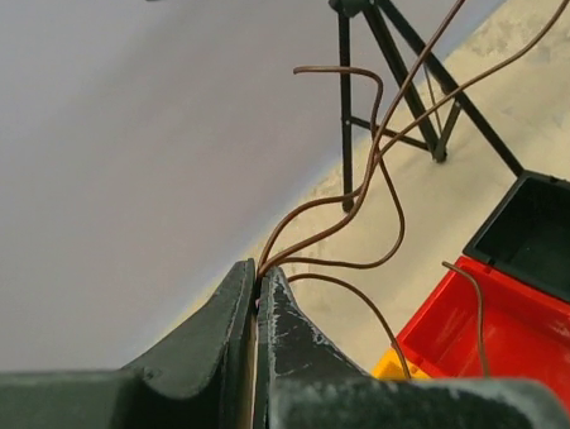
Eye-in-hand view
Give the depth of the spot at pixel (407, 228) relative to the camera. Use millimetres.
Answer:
The spot at pixel (407, 228) lies at roughly 666 millimetres from the camera.
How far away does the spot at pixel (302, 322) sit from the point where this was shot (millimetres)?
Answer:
The spot at pixel (302, 322) appears at a camera distance of 99 millimetres.
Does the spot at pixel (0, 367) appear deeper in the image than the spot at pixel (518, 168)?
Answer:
yes
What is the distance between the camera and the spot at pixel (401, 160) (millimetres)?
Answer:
The camera sees the spot at pixel (401, 160) at a depth of 748 millimetres.
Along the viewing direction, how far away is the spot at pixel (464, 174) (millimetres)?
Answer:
Relative to the camera, the spot at pixel (464, 174) sits at a depth of 669 millimetres.
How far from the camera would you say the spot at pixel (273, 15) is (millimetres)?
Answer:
From the viewpoint of this photo, the spot at pixel (273, 15) is 700 millimetres away.
